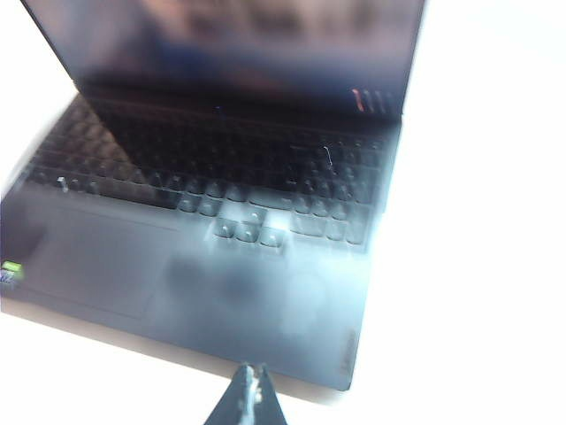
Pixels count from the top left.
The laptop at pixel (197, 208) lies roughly 264 mm from the fingertips.
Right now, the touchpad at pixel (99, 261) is 280 mm from the gripper tips.
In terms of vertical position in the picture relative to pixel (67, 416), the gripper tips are further up.
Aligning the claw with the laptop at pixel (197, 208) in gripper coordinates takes 74 mm left and 98 mm down.
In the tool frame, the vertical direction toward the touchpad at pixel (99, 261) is down.
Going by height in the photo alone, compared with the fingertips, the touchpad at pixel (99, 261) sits higher.
